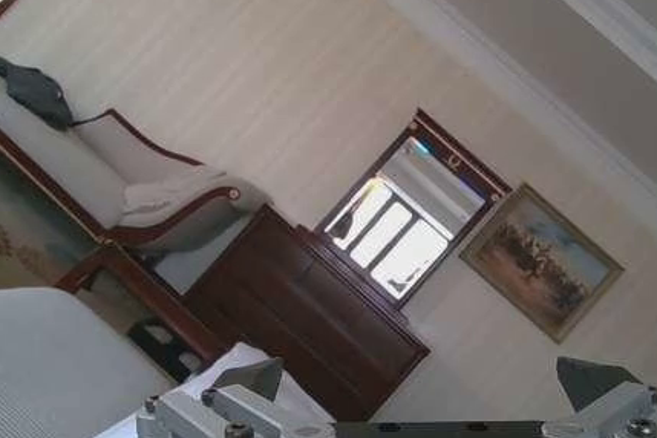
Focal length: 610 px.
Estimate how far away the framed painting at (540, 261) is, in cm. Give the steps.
Physical size ≈ 81.4 cm
Opposite edges: (490, 217), (591, 306)
Size in pixels = √((591 - 490)² + (306 - 217)²) = 135 px
Depth = focal length × physical size / size in pixels = 610 × 81.4 / 135 = 367.8 cm
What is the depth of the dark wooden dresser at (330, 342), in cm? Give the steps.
Physical size ≈ 114.1 cm
Opposite edges: (227, 250), (389, 394)
Size in pixels = √((389 - 227)² + (394 - 250)²) = 217 px
Depth = focal length × physical size / size in pixels = 610 × 114.1 / 217 = 320.7 cm
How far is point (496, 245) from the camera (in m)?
3.655
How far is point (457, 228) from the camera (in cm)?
363.2
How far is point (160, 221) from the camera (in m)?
2.888
